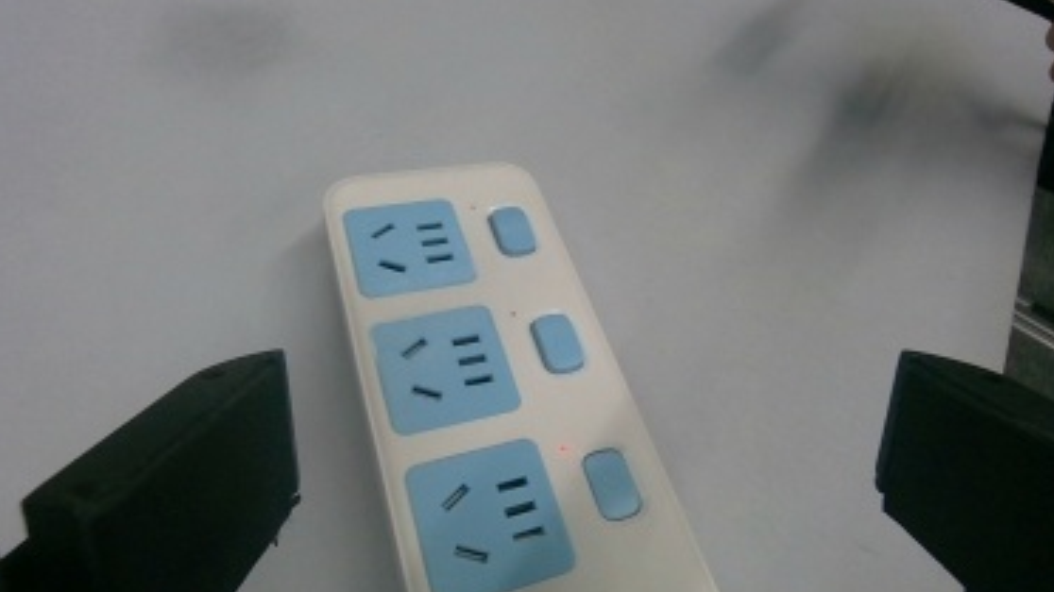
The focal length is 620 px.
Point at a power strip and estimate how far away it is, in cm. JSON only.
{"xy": [562, 582], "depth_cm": 14.1}
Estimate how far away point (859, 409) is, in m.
0.218
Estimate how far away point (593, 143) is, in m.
0.269
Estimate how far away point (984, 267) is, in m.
0.270
